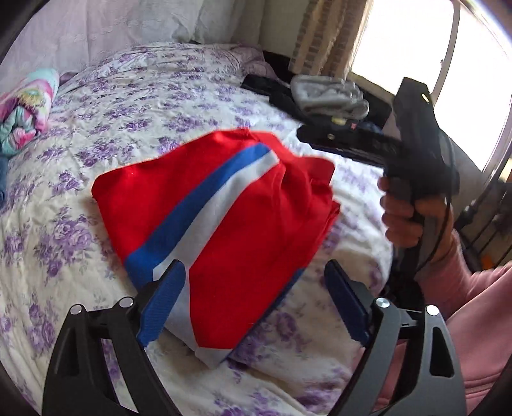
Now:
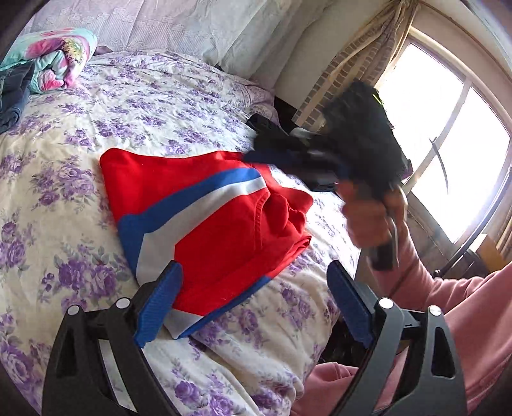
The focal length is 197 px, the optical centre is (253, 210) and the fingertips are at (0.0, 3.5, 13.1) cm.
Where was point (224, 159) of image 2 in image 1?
[224, 140]
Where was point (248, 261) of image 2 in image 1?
[275, 261]
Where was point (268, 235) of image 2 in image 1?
[292, 223]
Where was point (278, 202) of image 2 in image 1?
[296, 177]
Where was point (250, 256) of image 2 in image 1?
[277, 255]
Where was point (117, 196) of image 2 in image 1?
[118, 232]
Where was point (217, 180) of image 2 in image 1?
[222, 171]
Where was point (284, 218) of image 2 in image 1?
[306, 196]
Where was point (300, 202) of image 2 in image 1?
[321, 171]
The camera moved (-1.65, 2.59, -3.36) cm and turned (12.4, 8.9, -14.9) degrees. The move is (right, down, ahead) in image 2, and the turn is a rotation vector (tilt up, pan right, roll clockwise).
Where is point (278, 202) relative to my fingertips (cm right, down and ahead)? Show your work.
Match in image 1: (296, 177)
Lens distortion: small
Corrected for the turn = (296, 177) rotated by (-12.4, -8.9, 14.9) degrees = (266, 228)
Parallax in y = 228 - 202 = 26 px
Pixels from centre = 228 - 210 = 18 px
Depth = (focal length × move down - pixels from centre × move ahead) / parallax = (197 × 2.59 - 18 × (-3.36)) / 26 = (510.23 - (-60.48)) / 26 = 570.71 / 26 = 22.0 cm
Right of the camera = (x - centre x) × depth / focal length = (278 - 253) × 22.0 / 197 = 2.8 cm
Down from the camera = (y - centre y) × depth / focal length = (202 - 210) × 22.0 / 197 = -0.9 cm
Offset = (right, down, depth) - fingertips = (2.8, -0.9, 22.0) - (0.0, 3.5, 13.1) = (2.8, -4.4, 8.9) cm
Between the fingers? no
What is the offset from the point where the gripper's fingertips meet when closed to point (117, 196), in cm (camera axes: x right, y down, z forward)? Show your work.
Match in image 1: (118, 232)
Lens distortion: too large to triangulate
Depth ≈ 13.8 cm
Right of the camera ≈ -11.5 cm
Down from the camera ≈ -1.2 cm
Offset = (right, down, depth) - fingertips = (-11.5, -1.2, 13.8) - (0.0, 3.5, 13.1) = (-11.5, -4.7, 0.7) cm
Between the fingers? no
